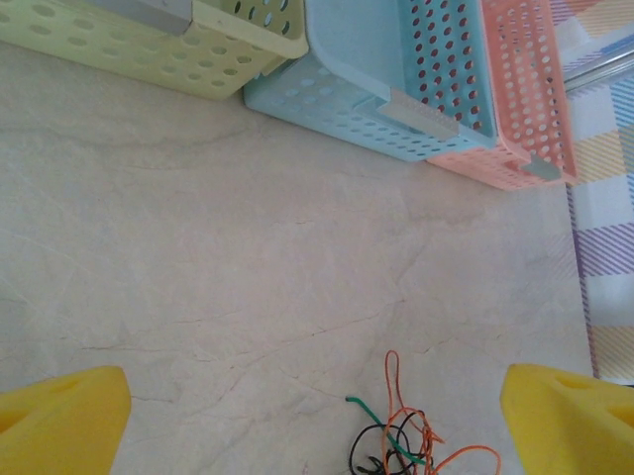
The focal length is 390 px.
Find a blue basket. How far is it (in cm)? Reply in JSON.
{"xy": [399, 74], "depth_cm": 39.4}
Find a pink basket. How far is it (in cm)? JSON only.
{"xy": [527, 78], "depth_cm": 51.4}
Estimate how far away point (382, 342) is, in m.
0.318
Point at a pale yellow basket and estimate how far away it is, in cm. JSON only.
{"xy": [236, 40], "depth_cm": 18.0}
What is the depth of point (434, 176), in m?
0.410
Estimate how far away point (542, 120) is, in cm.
49.5
